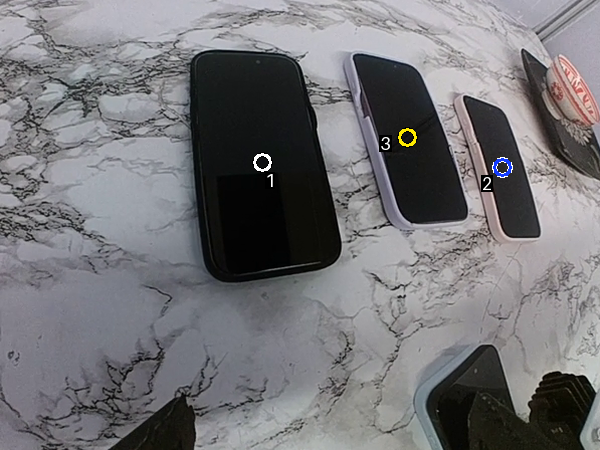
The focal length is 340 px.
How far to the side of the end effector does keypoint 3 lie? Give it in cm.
Maybe 5.6cm to the right.
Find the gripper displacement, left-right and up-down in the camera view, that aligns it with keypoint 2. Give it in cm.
Move the gripper 15.9cm to the right and 3.5cm up.
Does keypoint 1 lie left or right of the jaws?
Going by the photo, left.
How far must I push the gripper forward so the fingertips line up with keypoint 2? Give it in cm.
Something like 22.3cm.
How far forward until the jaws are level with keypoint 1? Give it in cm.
About 12.4cm, forward only.
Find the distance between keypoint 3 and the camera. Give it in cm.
Approximately 23.5cm.
